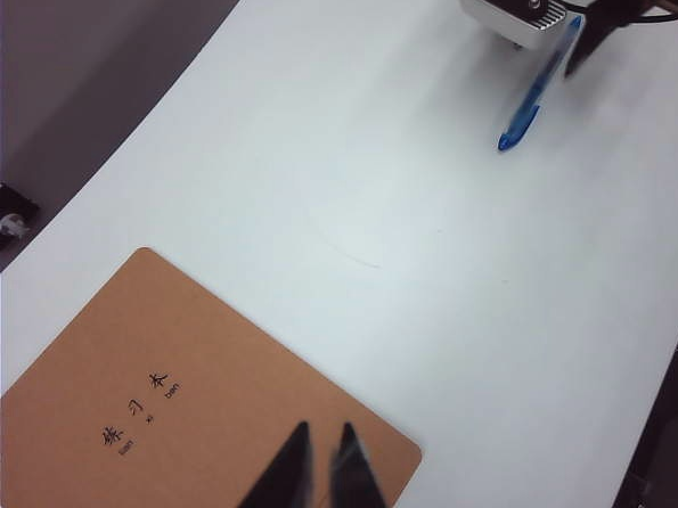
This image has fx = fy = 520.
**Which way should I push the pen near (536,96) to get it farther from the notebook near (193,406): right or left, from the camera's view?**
right

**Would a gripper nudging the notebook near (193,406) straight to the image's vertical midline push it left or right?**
right

